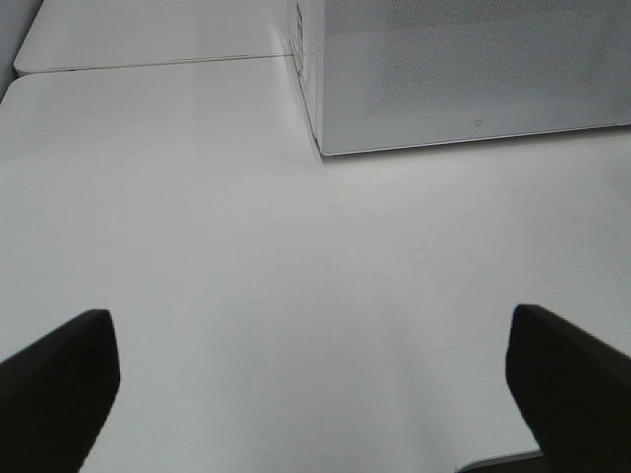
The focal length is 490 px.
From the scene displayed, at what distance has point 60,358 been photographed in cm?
9.5

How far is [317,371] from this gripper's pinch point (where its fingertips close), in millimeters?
264

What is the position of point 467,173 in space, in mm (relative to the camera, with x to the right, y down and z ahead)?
(159, -42, 502)

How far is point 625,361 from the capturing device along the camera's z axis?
9.0 centimetres

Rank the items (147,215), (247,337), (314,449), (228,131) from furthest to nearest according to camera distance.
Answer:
(228,131) > (147,215) > (247,337) > (314,449)

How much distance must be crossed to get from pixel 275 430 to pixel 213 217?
0.704ft

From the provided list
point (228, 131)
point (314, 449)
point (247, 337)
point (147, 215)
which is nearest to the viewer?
point (314, 449)

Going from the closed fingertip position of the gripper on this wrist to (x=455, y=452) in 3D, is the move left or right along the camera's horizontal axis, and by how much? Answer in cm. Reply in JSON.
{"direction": "right", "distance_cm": 9.5}

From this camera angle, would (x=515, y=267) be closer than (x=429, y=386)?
No

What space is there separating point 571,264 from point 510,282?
59mm

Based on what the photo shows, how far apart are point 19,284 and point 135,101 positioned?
0.278m

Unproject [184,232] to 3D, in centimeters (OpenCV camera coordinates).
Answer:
(-12.4, 1.6, 46.8)

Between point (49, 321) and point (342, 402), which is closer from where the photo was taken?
point (342, 402)

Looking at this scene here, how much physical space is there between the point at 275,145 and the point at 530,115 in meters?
0.273

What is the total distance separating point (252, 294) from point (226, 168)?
168mm

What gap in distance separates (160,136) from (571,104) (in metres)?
0.448

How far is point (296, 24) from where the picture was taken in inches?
22.88

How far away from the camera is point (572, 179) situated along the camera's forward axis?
1.611ft

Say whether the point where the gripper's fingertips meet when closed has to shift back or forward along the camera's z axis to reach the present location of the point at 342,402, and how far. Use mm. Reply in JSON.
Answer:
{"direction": "forward", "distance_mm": 232}

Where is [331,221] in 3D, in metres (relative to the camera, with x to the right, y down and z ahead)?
(0.017, 0.006, 0.470)

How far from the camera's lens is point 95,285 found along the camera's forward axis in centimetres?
43.2

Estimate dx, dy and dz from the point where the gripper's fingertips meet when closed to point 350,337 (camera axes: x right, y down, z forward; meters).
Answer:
(0.029, 0.066, 0.266)

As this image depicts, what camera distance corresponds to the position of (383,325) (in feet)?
1.288

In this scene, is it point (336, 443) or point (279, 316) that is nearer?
point (336, 443)

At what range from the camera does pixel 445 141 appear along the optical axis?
0.520 meters

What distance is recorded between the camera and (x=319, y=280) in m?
0.424

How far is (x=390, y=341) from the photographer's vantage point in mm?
383
